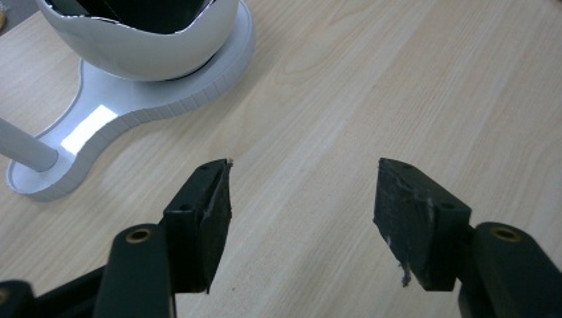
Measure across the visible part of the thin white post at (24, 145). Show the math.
Actual size ~ 2.0 cm
Opposite edges: (16, 161), (30, 135)
Size in pixels = sqrt((30 - 16)**2 + (161 - 135)**2) = 30 px
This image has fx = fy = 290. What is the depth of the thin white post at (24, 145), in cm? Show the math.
Distance = focal length * actual size / size in pixels = 290 * 2.0 / 30 = 19.3 cm
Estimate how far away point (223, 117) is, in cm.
22.9
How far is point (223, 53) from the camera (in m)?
0.242
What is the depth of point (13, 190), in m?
0.207
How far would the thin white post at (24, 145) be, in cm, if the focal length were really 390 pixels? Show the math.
Distance = focal length * actual size / size in pixels = 390 * 2.0 / 30 = 26.0 cm
